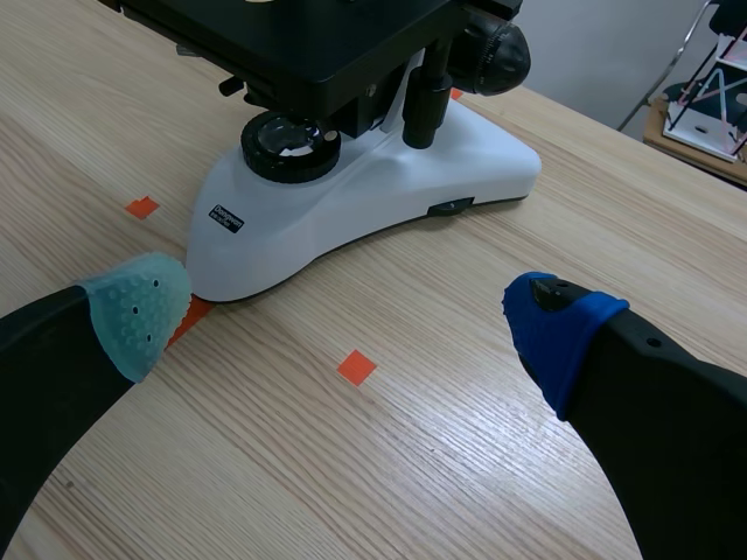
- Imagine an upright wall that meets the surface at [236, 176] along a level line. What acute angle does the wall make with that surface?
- 61°
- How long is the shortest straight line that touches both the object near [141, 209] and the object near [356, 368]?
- 0.19 meters
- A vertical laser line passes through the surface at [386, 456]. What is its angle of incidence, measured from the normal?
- 0°
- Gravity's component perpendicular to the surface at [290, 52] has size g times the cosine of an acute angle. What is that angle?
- 2°
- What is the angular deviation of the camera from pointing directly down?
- 34°
